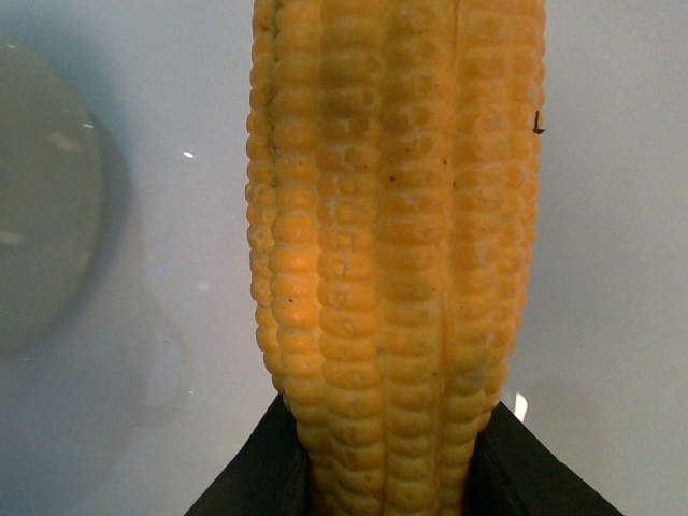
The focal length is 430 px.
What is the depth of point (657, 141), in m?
0.231
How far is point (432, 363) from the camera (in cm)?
6.4
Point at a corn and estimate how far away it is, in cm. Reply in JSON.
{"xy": [392, 145], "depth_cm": 6.1}
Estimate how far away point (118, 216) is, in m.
0.316
